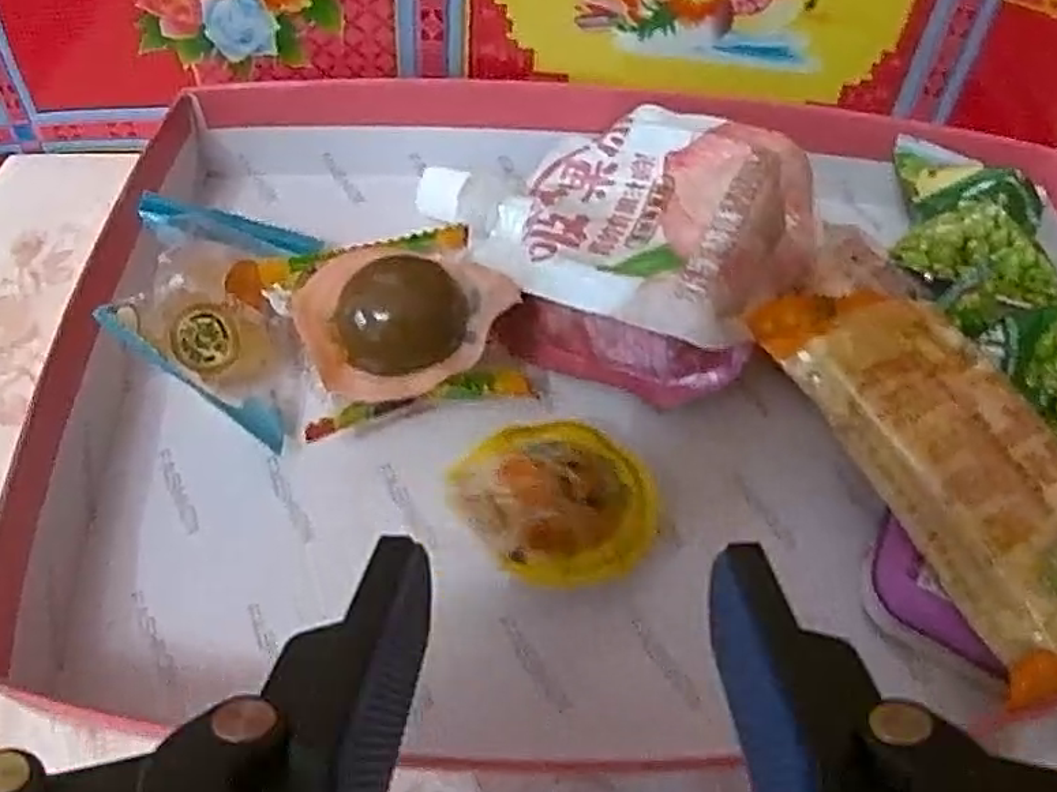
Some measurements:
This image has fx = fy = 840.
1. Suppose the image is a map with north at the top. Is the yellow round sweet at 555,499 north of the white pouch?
no
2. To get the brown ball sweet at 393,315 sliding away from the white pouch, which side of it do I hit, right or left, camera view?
right
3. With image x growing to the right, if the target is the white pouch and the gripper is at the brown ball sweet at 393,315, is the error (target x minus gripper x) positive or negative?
positive
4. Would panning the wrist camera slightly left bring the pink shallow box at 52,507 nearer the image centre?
yes
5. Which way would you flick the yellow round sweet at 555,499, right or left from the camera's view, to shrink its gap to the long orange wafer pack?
right
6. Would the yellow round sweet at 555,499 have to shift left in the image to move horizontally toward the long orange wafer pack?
no
